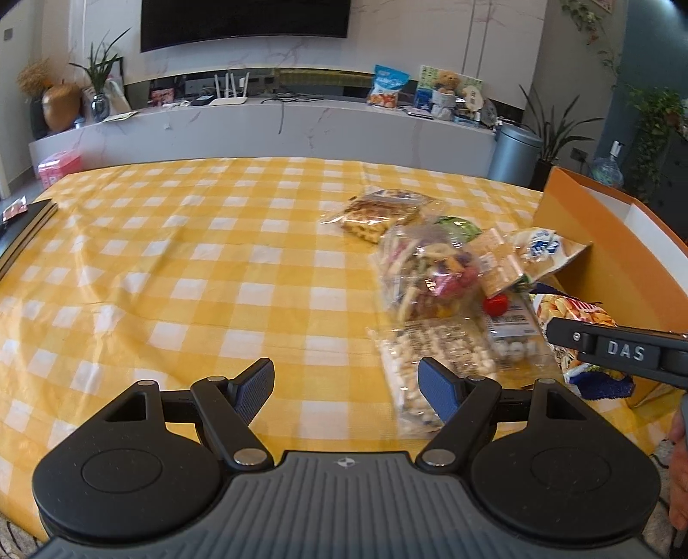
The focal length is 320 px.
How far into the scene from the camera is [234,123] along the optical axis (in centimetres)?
140.8

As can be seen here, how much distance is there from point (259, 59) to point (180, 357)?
1.788 meters

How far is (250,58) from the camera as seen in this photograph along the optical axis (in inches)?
54.42

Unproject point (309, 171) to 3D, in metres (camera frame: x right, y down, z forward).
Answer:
(-0.055, -0.178, 0.473)

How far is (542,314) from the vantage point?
19.2 centimetres

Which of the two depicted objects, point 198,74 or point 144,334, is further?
point 198,74

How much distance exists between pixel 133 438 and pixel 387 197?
1.123 ft

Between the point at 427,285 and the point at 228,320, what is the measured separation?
15.5 centimetres

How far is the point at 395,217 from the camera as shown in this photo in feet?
1.031

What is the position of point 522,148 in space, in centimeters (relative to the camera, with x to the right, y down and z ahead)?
(87.8, -69.0, 132.0)

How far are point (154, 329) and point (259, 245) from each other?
13.7cm

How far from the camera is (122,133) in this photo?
52.91 inches

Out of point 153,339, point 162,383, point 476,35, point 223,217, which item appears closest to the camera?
point 162,383

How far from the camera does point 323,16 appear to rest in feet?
3.885

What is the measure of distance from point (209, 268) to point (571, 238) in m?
0.395

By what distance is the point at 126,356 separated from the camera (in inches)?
7.74

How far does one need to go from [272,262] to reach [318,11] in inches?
63.12

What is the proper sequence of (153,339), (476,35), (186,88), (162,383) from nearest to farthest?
(162,383) → (153,339) → (476,35) → (186,88)

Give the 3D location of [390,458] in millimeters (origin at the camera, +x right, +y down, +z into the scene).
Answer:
(9, 36, 61)

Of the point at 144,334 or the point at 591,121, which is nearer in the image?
the point at 144,334

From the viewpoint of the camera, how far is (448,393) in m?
0.108

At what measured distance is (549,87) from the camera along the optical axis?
1.447 metres

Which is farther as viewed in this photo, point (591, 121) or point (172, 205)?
point (591, 121)
